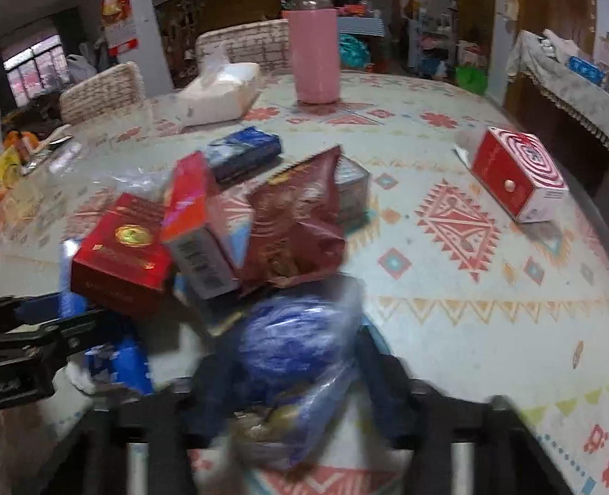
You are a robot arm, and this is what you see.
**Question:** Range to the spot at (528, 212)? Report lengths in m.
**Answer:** 0.181

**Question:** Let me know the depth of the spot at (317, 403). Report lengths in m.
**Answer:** 0.095

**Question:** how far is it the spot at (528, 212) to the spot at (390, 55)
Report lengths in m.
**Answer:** 4.578

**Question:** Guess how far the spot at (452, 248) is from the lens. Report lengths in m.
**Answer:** 0.180

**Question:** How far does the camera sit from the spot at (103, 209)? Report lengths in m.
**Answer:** 0.253

